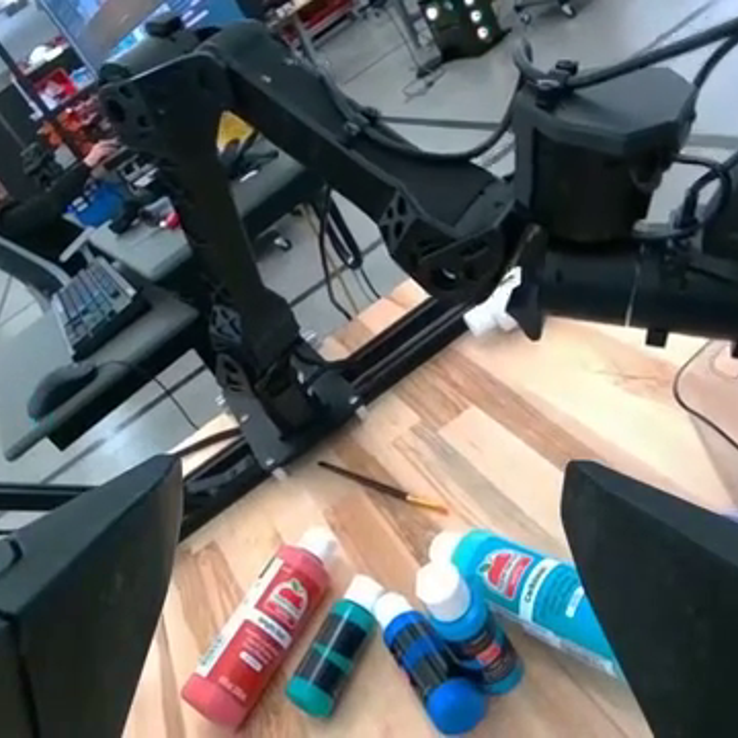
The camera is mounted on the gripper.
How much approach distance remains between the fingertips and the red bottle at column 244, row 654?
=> Around 28.4 centimeters forward.
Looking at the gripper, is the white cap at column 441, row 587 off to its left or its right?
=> Right for the white cap at column 441, row 587.
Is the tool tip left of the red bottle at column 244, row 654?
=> nope
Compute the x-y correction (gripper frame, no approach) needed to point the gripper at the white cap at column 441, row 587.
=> To line the gripper up with the white cap at column 441, row 587 in its own frame, it should move 6.0 centimeters right and 18.5 centimeters down.
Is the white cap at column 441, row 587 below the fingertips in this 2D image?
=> Yep.
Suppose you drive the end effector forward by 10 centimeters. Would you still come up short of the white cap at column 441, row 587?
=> yep
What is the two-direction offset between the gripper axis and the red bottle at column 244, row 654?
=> It's 6.0 centimeters left and 30.6 centimeters down in the gripper's frame.
